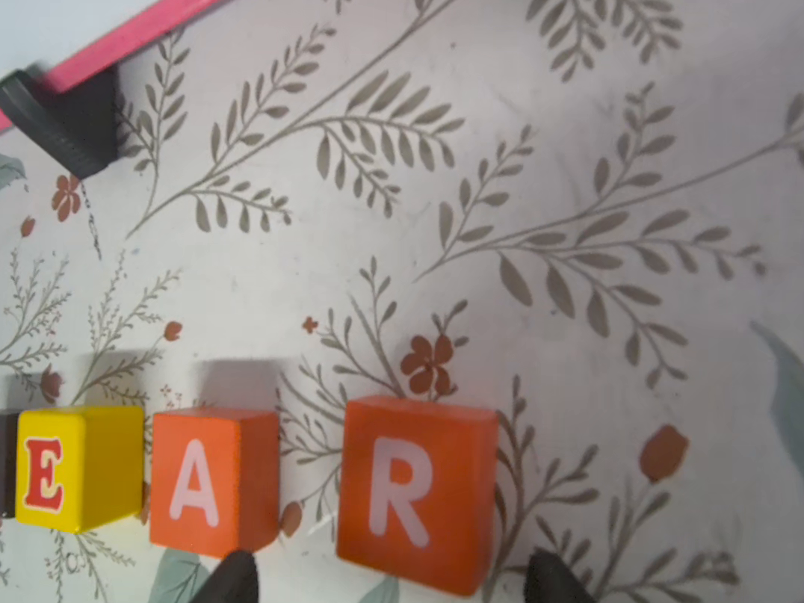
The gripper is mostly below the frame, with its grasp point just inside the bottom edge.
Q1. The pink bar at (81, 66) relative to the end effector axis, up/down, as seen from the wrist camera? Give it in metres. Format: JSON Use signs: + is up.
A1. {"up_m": 0.080}

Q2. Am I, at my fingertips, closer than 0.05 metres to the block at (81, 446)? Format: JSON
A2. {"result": false}

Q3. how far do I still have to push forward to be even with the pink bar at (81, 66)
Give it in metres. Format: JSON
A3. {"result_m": 0.087}

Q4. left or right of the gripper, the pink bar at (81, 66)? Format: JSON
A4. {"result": "left"}

